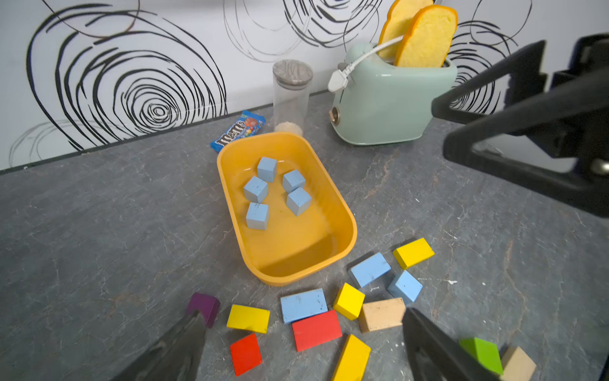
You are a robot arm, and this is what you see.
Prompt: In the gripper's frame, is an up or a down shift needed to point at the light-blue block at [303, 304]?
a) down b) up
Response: a

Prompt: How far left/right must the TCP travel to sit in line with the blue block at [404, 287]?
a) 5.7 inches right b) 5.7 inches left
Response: a

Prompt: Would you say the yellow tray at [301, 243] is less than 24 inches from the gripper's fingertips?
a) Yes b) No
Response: a

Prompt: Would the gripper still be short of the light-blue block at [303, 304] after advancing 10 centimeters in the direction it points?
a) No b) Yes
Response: b

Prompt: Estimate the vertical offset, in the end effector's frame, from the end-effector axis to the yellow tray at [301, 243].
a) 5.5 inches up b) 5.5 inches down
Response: b

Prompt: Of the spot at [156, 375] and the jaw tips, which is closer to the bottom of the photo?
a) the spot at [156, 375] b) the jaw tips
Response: a

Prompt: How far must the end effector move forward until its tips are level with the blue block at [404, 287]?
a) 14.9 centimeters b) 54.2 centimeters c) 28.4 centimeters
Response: a

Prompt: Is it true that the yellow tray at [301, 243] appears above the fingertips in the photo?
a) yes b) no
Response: a

